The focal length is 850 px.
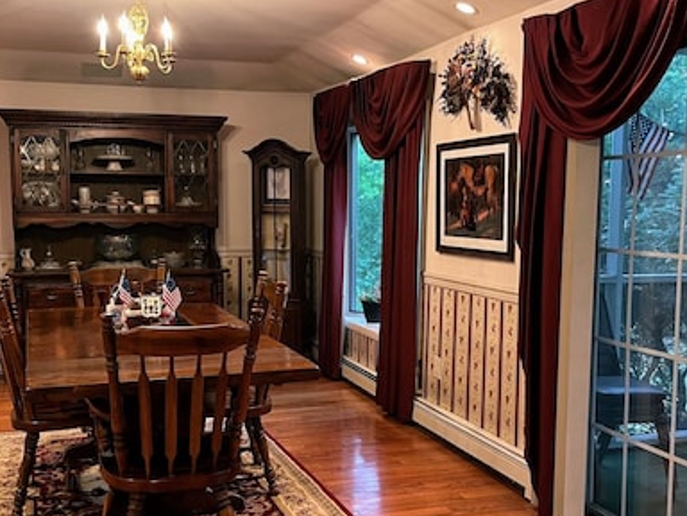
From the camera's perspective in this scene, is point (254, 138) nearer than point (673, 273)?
No

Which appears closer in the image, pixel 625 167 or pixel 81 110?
pixel 625 167

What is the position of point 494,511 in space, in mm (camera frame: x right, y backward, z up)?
(705, -3913, -1180)

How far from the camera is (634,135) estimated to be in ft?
11.7

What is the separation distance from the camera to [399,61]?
563 cm

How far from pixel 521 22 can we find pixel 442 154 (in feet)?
3.59

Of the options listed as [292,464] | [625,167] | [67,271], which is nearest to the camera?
[625,167]

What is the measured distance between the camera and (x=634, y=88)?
3098 millimetres

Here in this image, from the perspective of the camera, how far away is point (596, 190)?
366 cm

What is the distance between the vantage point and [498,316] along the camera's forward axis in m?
4.45

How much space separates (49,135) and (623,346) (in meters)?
4.83

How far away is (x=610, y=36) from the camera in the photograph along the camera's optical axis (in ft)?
10.6

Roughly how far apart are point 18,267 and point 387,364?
3.08 metres

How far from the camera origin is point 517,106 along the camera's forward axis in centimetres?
420

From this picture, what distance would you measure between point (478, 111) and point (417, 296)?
4.21ft

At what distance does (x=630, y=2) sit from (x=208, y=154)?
445cm

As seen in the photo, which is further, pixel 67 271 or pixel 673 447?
pixel 67 271

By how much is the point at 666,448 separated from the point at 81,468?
2.89 m

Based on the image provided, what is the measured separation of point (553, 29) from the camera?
3.66m

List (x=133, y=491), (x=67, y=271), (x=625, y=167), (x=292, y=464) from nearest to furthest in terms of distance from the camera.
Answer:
(x=133, y=491) < (x=625, y=167) < (x=292, y=464) < (x=67, y=271)

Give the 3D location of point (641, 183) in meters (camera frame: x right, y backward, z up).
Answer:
(1.22, -3.51, 0.30)

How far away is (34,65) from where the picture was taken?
6.64m

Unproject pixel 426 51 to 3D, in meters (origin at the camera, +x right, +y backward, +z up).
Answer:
(0.51, -5.26, 1.26)
